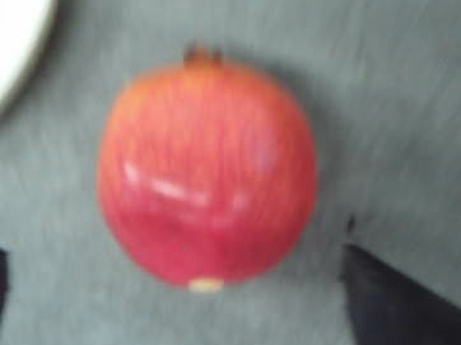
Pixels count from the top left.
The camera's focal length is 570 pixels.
### Give me the range from the camera to the pomegranate. Report lengths in cm.
Around 16.8 cm.

### How wide is the pomegranate, so I know how far to open the claw? Report lengths in cm.
7.0 cm

